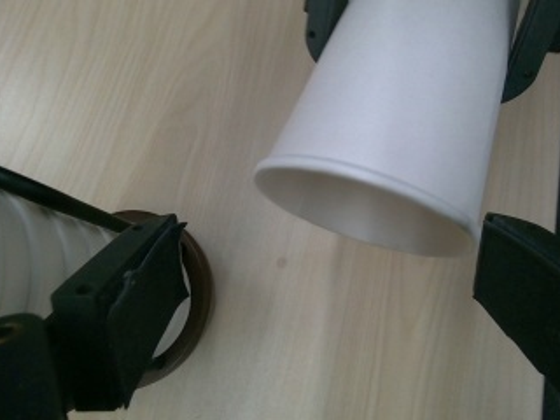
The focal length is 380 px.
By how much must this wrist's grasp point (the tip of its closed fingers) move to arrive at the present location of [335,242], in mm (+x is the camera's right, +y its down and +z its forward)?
(21, 12, 119)

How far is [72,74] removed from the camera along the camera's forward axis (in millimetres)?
300

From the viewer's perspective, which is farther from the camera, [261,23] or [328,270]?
[261,23]

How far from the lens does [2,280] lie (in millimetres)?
110

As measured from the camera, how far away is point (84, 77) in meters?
0.297

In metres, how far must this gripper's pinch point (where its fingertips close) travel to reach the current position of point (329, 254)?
0.121

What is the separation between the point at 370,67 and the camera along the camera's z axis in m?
0.107

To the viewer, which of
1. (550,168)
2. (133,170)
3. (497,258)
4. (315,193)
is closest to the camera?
(497,258)

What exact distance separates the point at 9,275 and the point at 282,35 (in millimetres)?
239

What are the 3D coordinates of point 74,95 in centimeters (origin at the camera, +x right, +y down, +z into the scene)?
(-15.7, -8.8, 29.4)

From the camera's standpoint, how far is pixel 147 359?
0.243 ft

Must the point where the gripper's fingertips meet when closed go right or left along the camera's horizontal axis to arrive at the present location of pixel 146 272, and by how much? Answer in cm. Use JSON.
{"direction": "left", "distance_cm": 3.9}

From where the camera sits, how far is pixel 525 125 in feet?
0.761

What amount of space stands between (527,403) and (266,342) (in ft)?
0.468

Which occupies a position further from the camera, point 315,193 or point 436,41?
point 315,193

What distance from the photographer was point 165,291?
0.083 metres

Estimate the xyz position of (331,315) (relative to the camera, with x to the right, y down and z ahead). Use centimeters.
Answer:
(3.0, 6.2, 22.1)

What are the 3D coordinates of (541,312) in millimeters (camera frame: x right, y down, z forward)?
(48, 19, 68)

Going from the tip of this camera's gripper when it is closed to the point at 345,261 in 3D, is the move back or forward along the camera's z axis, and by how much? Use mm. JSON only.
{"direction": "forward", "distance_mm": 116}

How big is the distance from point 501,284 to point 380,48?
0.071 metres

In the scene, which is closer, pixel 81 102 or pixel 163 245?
pixel 163 245

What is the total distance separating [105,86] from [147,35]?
52 mm

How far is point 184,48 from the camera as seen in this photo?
0.954 feet

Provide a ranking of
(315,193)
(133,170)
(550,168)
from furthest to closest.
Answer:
1. (133,170)
2. (550,168)
3. (315,193)

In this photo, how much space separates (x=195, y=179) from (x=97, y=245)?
11.1 cm

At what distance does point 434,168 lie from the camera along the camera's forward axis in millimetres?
96

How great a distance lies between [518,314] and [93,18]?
1.172ft
